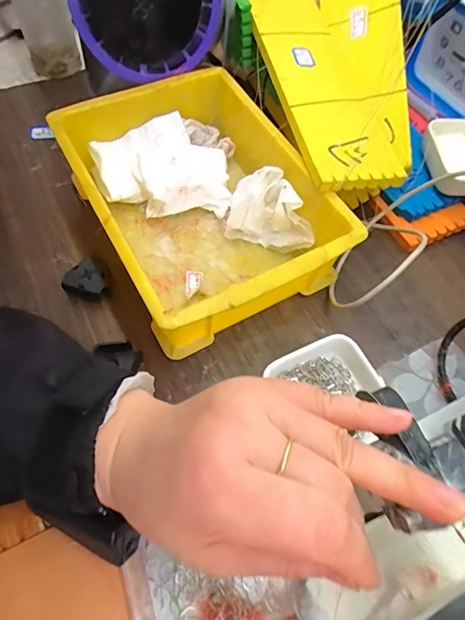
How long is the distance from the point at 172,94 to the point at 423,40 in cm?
28.7

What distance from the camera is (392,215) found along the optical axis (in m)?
0.408

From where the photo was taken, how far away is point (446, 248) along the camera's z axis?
1.340 ft

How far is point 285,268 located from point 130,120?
23.2cm

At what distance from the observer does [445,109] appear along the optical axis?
486mm

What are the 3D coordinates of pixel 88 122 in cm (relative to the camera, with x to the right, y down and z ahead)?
(-13.5, -17.6, 38.5)

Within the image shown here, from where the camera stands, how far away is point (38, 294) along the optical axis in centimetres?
37.1

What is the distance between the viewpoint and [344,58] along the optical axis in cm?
41.2

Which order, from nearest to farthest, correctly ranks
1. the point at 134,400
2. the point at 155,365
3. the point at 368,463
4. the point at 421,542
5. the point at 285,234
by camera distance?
the point at 368,463
the point at 134,400
the point at 421,542
the point at 155,365
the point at 285,234

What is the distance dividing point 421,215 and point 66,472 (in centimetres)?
38.0

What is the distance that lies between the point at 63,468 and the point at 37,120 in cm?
43.6

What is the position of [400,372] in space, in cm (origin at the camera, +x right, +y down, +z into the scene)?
(14.1, 5.3, 34.5)

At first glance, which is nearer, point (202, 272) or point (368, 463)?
point (368, 463)

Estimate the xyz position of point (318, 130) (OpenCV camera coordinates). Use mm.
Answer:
(75, -157, 360)

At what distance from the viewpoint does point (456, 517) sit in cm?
14.7

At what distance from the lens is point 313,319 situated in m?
0.369

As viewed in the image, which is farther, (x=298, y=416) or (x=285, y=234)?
(x=285, y=234)

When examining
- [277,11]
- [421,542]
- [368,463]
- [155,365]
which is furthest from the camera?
[277,11]

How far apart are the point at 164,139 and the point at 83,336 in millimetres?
209

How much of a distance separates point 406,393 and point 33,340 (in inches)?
11.08

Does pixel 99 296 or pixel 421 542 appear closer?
pixel 421 542

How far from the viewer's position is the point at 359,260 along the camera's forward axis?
15.49 inches

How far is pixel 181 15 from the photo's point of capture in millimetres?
433
